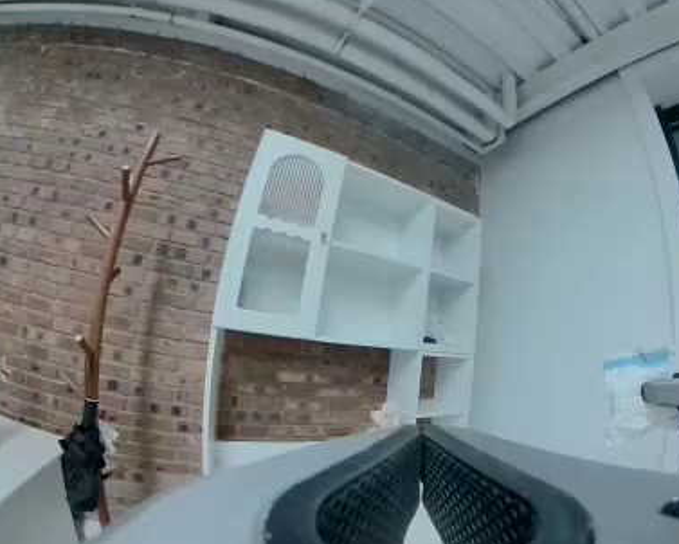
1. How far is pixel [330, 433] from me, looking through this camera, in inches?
43.8 inches
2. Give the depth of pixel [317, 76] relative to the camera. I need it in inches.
53.9 inches
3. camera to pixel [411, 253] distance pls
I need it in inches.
45.9 inches
